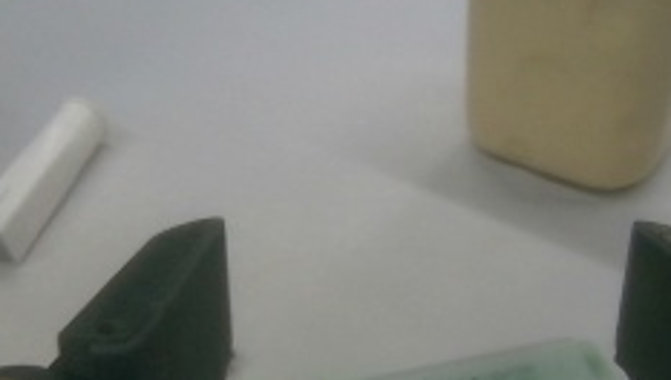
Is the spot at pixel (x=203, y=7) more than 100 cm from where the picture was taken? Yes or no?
no
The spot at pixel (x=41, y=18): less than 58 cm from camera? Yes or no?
yes
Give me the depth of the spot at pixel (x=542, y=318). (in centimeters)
The spot at pixel (x=542, y=318) sits about 21.0 cm away.
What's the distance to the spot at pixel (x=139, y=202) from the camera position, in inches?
About 11.1 in.
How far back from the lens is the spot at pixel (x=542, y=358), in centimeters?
17.9 cm or so.
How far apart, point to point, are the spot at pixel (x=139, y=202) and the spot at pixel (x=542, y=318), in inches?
My estimate is 7.0 in.
